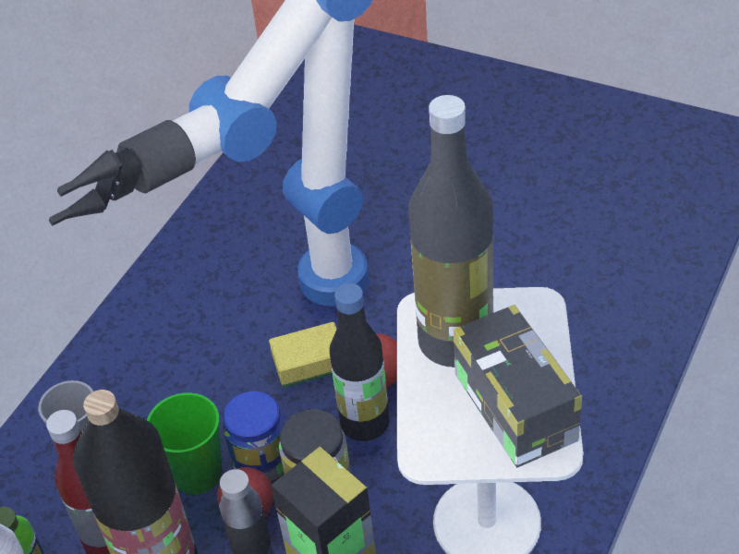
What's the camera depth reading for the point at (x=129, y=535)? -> Looks like 1.33 m.
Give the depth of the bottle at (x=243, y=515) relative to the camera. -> The depth is 1.38 m.
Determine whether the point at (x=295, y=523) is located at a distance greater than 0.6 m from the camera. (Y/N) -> Y
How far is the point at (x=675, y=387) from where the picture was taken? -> Close to 1.59 m.
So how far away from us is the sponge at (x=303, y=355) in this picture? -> Somewhere near 1.61 m.
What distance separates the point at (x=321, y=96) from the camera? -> Its depth is about 1.50 m.
